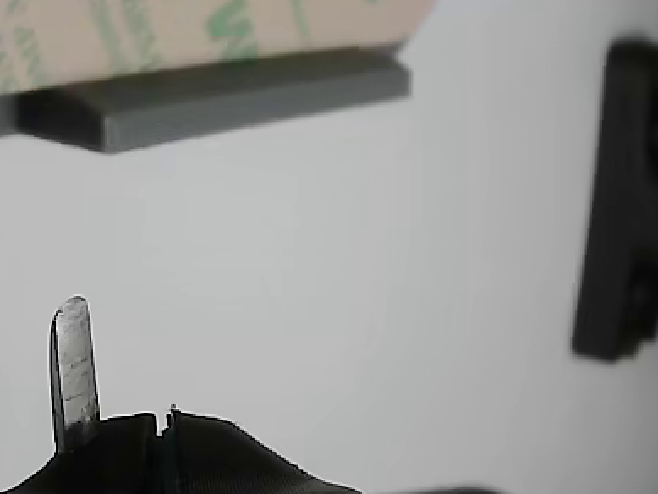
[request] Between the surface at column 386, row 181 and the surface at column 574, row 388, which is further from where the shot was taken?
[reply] The surface at column 574, row 388
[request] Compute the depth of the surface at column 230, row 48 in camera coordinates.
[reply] Roughly 21.6 cm
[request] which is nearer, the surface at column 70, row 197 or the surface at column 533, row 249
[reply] The surface at column 70, row 197
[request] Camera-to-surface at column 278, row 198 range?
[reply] Roughly 34.4 cm
